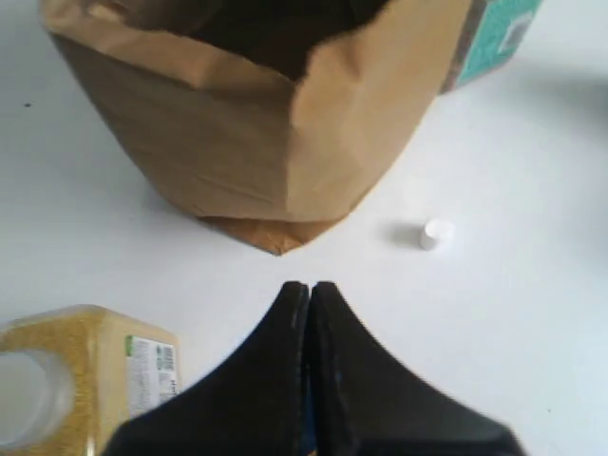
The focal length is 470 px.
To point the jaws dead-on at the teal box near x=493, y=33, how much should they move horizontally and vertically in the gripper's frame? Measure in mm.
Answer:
right by 144 mm, up by 73 mm
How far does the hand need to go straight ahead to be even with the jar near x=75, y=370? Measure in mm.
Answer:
73 mm
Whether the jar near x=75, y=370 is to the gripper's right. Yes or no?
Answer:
no
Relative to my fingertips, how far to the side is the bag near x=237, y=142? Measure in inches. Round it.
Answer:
left by 1 in
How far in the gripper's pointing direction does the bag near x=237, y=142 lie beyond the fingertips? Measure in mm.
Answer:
90 mm
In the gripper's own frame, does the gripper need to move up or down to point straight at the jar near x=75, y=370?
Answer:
down
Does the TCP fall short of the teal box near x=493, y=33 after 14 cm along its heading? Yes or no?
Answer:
yes
